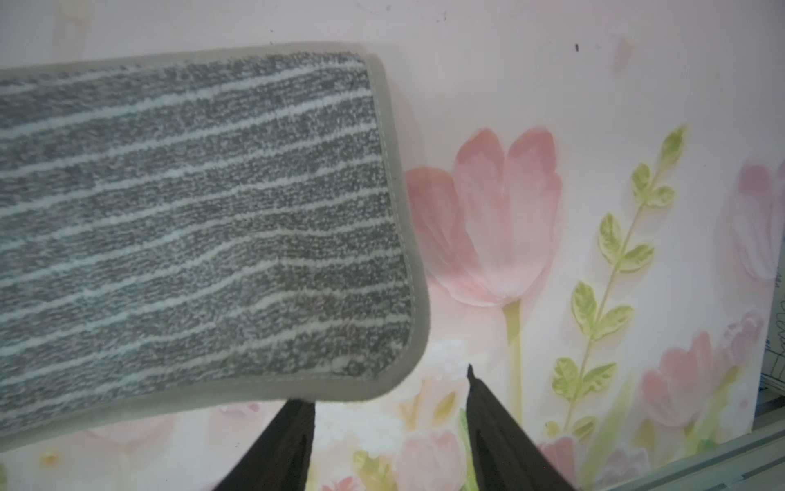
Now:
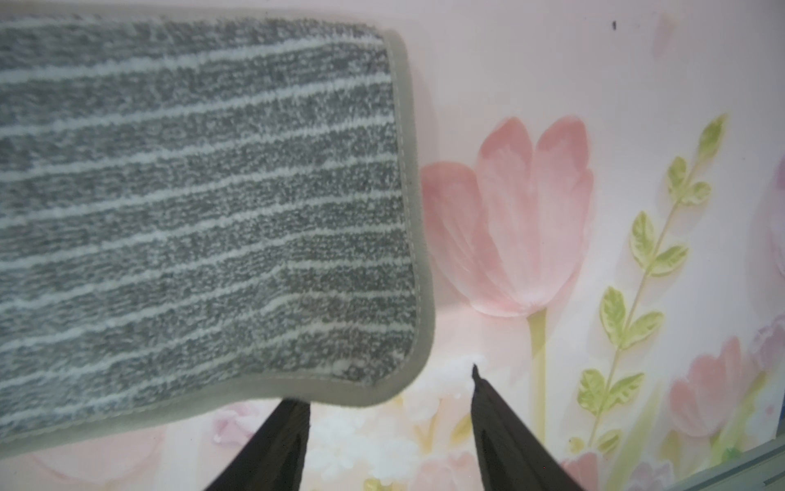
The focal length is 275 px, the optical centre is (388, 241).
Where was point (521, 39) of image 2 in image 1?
[491, 61]
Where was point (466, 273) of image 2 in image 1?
[445, 266]
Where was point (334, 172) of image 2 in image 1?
[326, 177]
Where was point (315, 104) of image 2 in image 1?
[307, 120]
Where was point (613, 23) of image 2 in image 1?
[576, 46]
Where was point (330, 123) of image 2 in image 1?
[321, 134]
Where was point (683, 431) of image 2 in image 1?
[657, 420]
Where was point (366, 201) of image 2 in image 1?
[355, 200]
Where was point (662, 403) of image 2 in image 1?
[635, 393]
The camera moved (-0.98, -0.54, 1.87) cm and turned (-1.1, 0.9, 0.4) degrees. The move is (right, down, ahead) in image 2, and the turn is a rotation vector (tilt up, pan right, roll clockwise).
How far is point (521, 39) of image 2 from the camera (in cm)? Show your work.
Match in image 1: (491, 61)
Lens distortion: small, but non-square pixels can throw off triangulation
Depth ≈ 13.1 cm
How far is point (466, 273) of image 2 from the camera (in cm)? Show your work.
Match in image 1: (445, 266)
Lens distortion: small
Without the rotation = (445, 266) rotated by (1.1, -0.9, -0.4) degrees = (441, 260)
Parallax in x = 441 - 466 = -25 px
Pixels from centre = 441 - 388 = 53 px
Depth = (focal length × move right - pixels from centre × move ahead) / parallax = (275 × (-0.98) - 53 × 1.87) / (-25) = (-269.5 - 99.11) / (-25) = -368.61 / (-25) = 14.7 cm
